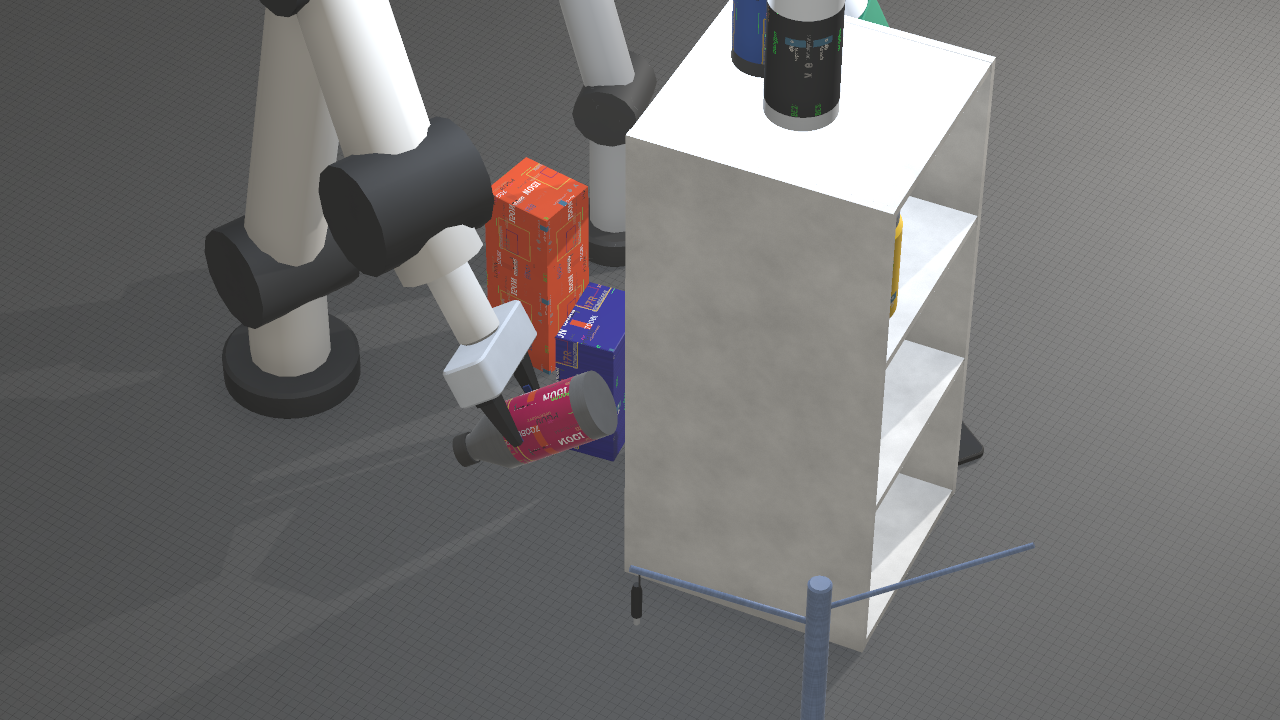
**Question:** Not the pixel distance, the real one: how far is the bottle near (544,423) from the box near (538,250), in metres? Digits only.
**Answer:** 0.38

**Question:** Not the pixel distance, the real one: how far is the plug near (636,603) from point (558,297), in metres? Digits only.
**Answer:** 0.62

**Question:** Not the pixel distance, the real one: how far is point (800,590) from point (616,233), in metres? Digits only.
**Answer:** 0.57

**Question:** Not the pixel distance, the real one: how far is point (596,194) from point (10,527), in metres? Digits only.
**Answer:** 0.71

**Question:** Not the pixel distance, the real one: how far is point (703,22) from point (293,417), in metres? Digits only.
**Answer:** 0.80

